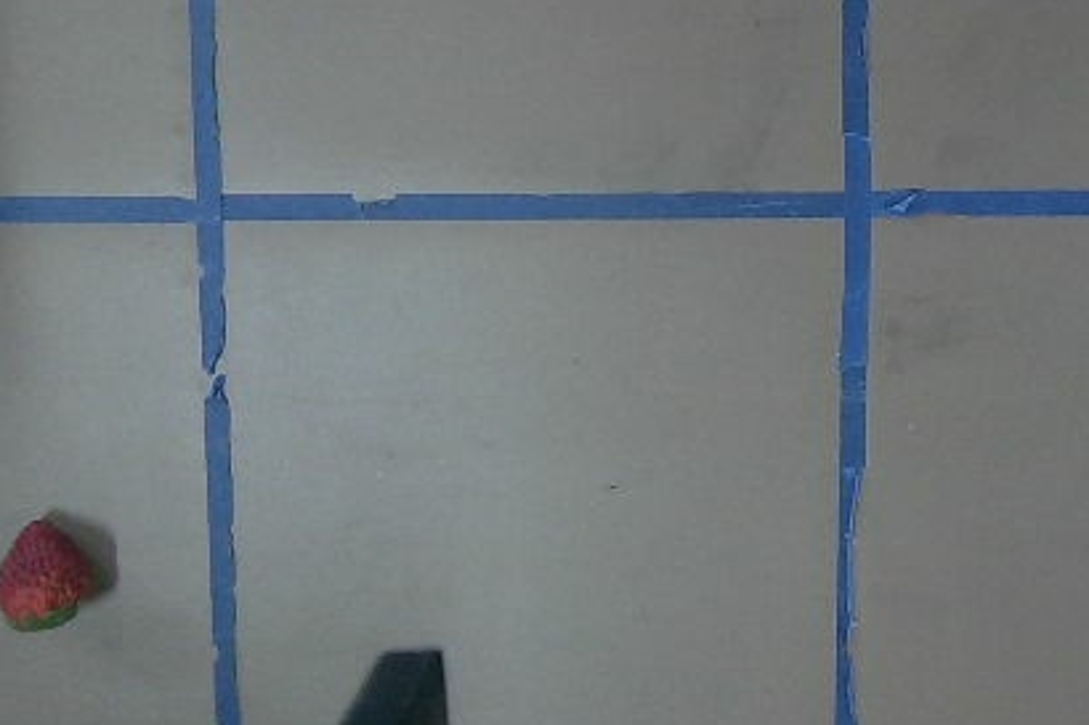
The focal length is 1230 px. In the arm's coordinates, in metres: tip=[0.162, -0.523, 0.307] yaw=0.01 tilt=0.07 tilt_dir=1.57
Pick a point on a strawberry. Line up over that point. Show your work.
Strawberry: pixel (41, 582)
Going straight down, the gripper lands at: (762, 358)
Gap right in the picture ≈ -0.268 m
Gap up in the picture ≈ -0.074 m
Picture right, in the arm's axes = (cos(yaw), sin(yaw)) = (cos(0.01), sin(0.01)) = (1.000, 0.010)
Picture up, in the arm's axes = (-sin(yaw), cos(yaw)) = (-0.010, 1.000)
Move = gap right × picture right + gap up × picture up = -0.268 × (1.000, 0.010) + (-0.074) × (-0.010, 1.000) = (-0.267, -0.077) m
Goal = tip + move = (0.162, -0.523) + (-0.267, -0.077) = (-0.105, -0.600) m
Distance to move = √((-0.267)² + (-0.077)²) = 0.278 m
Lined up to begin with (within 0.02 m)? 0.278 ≥ 0.02, so no
